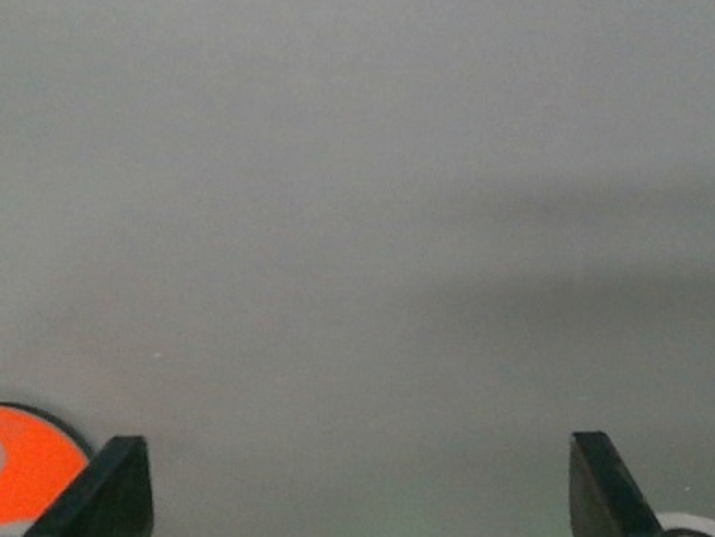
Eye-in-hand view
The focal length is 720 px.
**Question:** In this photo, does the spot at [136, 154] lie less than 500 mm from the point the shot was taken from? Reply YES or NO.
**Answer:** NO

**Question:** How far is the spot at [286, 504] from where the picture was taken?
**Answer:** approx. 71.7 cm

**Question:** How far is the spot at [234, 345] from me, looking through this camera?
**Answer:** approx. 66.4 cm

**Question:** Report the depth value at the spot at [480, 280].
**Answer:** approx. 61.5 cm

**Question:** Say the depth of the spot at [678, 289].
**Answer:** approx. 59.7 cm

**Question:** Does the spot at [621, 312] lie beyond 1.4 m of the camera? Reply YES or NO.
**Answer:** NO

